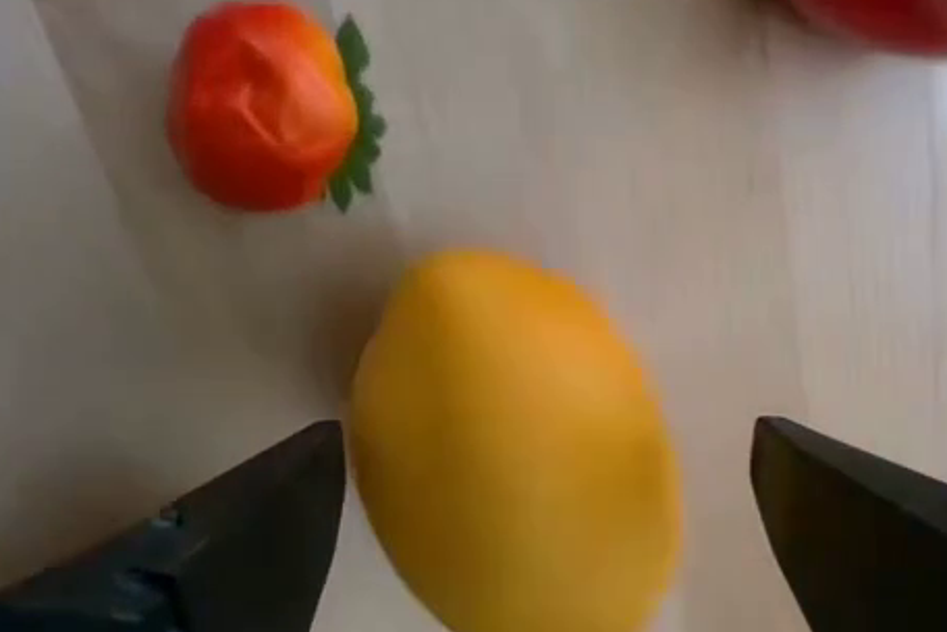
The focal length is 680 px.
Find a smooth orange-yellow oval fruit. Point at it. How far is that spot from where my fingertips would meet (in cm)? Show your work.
Where the fingertips would meet: pixel (538, 460), depth ≈ 10.9 cm
Smooth orange-yellow oval fruit: pixel (509, 439), depth ≈ 10.3 cm
Forward = object depth - fingertip depth = 10.3 - 10.9 = -0.6 cm
Right of the fingertips ≈ -0.5 cm
Down from the fingertips ≈ -0.4 cm
Distance = sqrt(forward^2 + right^2 + down^2) = sqrt((-0.6)^2 + (-0.5)^2 + (-0.4)^2) = 0.9 cm
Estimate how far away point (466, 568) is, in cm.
10.7
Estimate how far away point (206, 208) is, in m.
0.133
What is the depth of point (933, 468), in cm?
22.3
